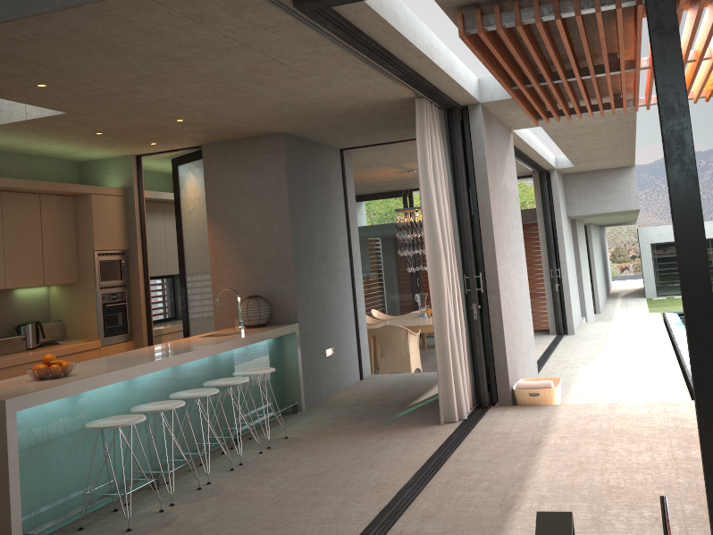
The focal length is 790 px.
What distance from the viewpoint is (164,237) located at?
10260mm

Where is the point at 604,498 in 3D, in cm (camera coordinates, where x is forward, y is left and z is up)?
(478, -146, -135)

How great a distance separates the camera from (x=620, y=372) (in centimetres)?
1077

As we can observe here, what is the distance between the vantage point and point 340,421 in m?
7.70

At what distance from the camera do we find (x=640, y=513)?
4.49 metres

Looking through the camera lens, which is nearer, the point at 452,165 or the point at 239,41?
the point at 239,41

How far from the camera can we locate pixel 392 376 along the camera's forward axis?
33.5 ft

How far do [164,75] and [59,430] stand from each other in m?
2.50

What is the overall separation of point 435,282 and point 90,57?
11.7 feet

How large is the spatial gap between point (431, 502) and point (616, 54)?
12.0 feet

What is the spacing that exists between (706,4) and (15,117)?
217 inches

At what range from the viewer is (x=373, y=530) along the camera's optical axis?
180 inches

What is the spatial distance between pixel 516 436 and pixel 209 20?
4.07 metres

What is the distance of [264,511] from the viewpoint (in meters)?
5.12

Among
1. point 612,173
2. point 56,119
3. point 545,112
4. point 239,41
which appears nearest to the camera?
point 239,41

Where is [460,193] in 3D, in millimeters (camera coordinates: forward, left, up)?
(7653, -1015, 723)

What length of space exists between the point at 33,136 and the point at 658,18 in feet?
19.6

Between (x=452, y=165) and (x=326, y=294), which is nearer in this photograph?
(x=452, y=165)

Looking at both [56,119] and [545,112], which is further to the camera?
[545,112]

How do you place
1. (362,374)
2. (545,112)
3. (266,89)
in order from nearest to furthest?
(266,89) < (545,112) < (362,374)

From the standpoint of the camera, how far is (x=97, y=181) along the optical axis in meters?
9.25

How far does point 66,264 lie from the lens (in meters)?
8.47

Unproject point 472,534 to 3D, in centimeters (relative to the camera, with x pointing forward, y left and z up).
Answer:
(442, -63, -143)
